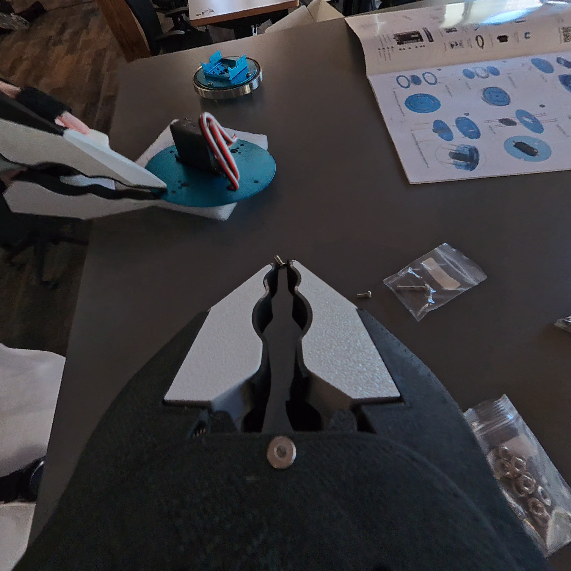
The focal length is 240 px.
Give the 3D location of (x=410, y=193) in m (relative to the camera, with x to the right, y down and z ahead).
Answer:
(0.117, -0.086, 0.223)

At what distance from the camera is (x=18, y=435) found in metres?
0.168

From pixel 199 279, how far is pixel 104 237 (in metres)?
0.113

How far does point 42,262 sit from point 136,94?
191.4 centimetres

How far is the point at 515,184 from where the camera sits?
0.219m

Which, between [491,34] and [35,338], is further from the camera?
[35,338]

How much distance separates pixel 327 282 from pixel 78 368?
193 mm

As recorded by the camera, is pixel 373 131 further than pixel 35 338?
No

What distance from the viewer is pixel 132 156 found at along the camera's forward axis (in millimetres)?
284

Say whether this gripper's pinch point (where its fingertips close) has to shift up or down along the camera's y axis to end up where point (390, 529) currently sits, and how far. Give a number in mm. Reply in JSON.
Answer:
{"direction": "down", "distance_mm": 54}

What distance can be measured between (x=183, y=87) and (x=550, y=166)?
0.453m

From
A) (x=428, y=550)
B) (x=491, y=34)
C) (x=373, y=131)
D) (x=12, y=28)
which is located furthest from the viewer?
(x=12, y=28)

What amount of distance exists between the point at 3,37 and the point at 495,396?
7.618 m

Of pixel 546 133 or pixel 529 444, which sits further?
pixel 546 133

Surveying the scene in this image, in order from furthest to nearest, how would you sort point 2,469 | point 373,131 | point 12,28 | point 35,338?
1. point 12,28
2. point 35,338
3. point 373,131
4. point 2,469

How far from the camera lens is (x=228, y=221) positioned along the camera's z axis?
22.7 cm

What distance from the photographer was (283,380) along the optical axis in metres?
0.158

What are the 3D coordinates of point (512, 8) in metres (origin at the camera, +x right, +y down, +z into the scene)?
(0.327, -0.399, 0.345)

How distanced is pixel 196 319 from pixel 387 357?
69mm

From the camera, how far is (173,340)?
0.082 m

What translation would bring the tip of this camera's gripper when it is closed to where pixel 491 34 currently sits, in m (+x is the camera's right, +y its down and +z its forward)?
(0.275, -0.321, 0.165)

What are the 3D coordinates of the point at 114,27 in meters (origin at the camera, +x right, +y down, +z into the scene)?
(-1.664, -2.513, 2.333)

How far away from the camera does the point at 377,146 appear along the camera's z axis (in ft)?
0.845

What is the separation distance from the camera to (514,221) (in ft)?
0.657

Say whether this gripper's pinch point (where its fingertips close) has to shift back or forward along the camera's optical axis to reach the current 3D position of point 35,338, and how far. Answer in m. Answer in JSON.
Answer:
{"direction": "forward", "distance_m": 1.292}

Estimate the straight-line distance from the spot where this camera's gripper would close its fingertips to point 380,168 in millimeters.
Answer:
168

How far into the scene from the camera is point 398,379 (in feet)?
0.227
